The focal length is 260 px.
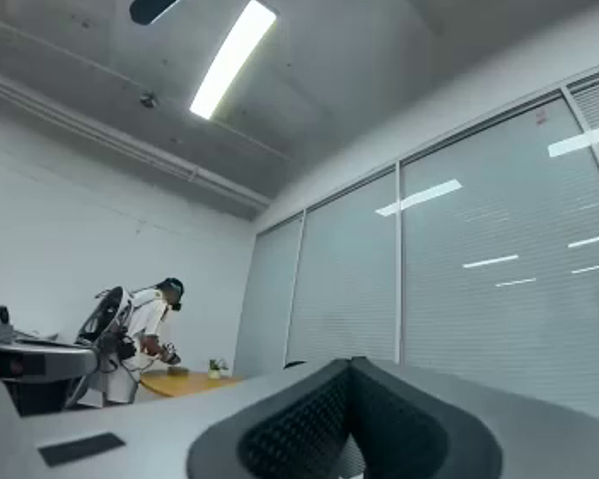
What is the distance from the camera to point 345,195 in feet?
6.72

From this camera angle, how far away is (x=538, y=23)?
892 mm

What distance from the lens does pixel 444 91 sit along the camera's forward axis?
57.30 inches

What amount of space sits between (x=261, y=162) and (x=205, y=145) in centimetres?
80.8

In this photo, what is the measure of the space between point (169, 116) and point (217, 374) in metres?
3.06

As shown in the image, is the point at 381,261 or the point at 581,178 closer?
the point at 581,178

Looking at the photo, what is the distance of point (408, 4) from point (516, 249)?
2.12 metres

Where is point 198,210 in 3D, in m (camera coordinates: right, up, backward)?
(-1.284, 0.361, -3.252)

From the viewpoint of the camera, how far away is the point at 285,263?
2.52 meters

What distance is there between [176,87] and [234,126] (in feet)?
2.91

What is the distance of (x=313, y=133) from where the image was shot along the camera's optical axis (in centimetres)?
298.8

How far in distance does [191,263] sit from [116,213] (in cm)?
105.3

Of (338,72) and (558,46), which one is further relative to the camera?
(338,72)

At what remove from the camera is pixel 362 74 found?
2.24 m

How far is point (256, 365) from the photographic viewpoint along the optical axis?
2409 millimetres

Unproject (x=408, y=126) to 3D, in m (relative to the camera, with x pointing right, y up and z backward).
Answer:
(0.767, 0.823, -1.654)

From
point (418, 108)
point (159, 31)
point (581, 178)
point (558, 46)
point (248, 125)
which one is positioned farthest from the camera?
point (248, 125)

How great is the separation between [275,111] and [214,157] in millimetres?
1077

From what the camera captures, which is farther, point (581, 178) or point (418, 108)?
point (418, 108)

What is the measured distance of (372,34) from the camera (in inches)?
73.68

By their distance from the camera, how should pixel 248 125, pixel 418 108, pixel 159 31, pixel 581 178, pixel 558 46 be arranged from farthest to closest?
1. pixel 248 125
2. pixel 159 31
3. pixel 418 108
4. pixel 558 46
5. pixel 581 178

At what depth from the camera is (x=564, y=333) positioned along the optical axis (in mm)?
612

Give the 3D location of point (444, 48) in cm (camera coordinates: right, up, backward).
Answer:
(109.3, 154.6, -155.3)
